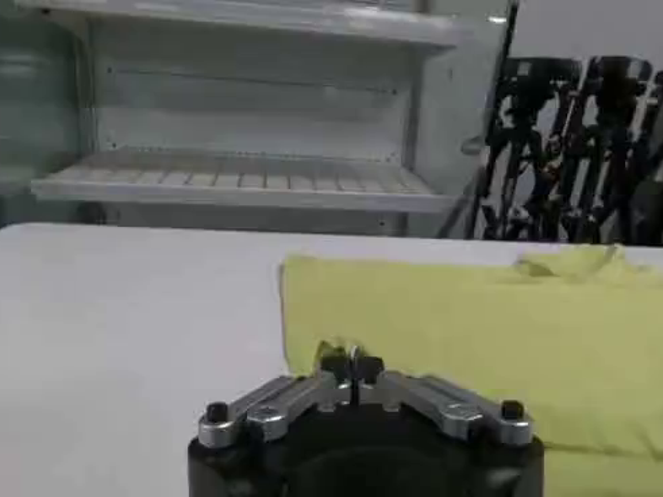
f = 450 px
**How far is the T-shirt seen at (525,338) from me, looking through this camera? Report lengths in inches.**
Roughly 14 in.

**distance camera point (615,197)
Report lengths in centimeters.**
Roughly 138 cm.

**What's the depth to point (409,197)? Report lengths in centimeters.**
Roughly 100 cm.

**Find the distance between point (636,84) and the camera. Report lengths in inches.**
Roughly 47 in.

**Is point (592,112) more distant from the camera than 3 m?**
No.

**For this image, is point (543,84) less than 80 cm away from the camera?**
No.

